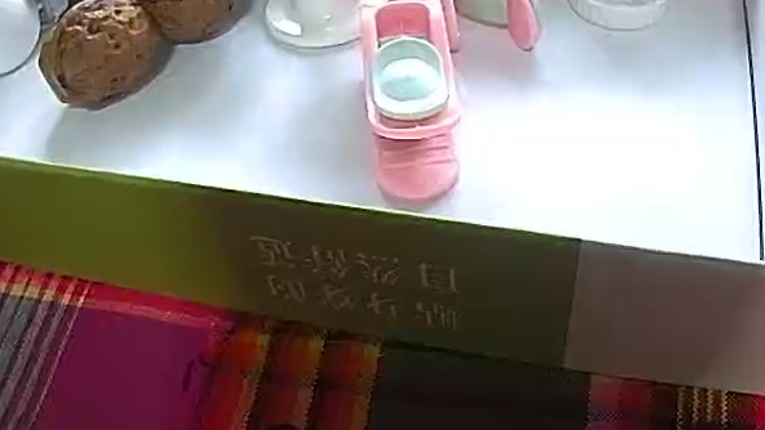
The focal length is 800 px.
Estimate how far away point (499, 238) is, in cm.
10.8
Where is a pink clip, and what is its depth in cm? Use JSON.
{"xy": [410, 70], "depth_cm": 14.9}
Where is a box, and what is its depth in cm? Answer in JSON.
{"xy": [638, 215], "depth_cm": 15.5}
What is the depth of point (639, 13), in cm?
18.7
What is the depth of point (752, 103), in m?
0.175
